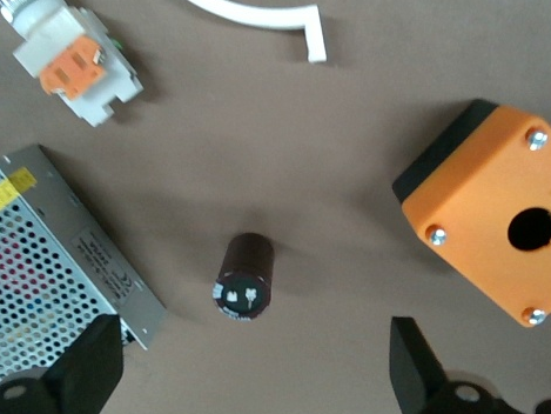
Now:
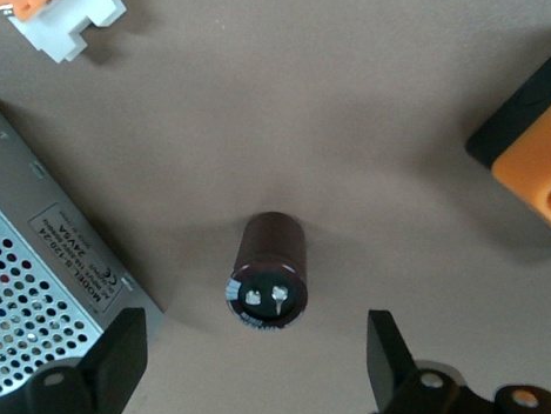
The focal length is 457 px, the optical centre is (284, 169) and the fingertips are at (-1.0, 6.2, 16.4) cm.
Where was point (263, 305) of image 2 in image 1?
[239, 302]
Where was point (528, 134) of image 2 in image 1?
[424, 183]
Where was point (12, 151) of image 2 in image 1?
[56, 186]
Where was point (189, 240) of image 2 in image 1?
[186, 253]
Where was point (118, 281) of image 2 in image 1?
[132, 284]
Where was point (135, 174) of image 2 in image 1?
[146, 203]
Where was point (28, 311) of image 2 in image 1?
[68, 305]
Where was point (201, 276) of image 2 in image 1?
[195, 280]
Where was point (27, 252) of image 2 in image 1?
[69, 262]
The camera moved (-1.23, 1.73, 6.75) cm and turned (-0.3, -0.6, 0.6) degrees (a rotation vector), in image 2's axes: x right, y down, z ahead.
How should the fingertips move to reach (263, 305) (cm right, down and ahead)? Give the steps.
In image 1: (239, 302)
Lens distortion: small
Without the rotation = (239, 302) rotated by (0.3, 0.6, -0.6) degrees = (245, 300)
Disparity in x = 245 - 263 = -18 px
Pixels from centre = 245 - 284 = -39 px
Depth = (focal length · move right - pixels from centre · move ahead) / disparity = (457 · (-1.23) - (-39) · 6.75) / (-18) = (-562.11 - (-263.25)) / (-18) = -298.86 / (-18) = 16.6 cm
Right of the camera = (x - centre x) · depth / focal length = (263 - 284) · 16.6 / 457 = -0.8 cm
Down from the camera = (y - centre y) · depth / focal length = (305 - 169) · 16.6 / 457 = 4.9 cm
From the fingertips = (right, down, depth) - fingertips = (-0.8, 4.9, 16.6) - (-1.0, 6.2, 16.4) = (0.2, -1.3, 0.2) cm
Between the fingers? maybe
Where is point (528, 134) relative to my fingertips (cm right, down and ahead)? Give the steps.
In image 1: (424, 183)
Lens distortion: small
Without the rotation = (424, 183) rotated by (0.3, 0.6, -0.6) degrees = (429, 179)
Disparity in x = 429 - 528 = -99 px
Pixels from centre = 429 - 284 = 145 px
Depth = (focal length · move right - pixels from centre · move ahead) / disparity = (457 · (-1.23) - 145 · 6.75) / (-99) = (-562.11 - 978.75) / (-99) = -1540.86 / (-99) = 15.6 cm
Right of the camera = (x - centre x) · depth / focal length = (528 - 284) · 15.6 / 457 = 8.3 cm
Down from the camera = (y - centre y) · depth / focal length = (134 - 169) · 15.6 / 457 = -1.2 cm
From the fingertips = (right, down, depth) - fingertips = (8.3, -1.2, 15.6) - (-1.0, 6.2, 16.4) = (9.3, -7.4, -0.8) cm
Between the fingers? no
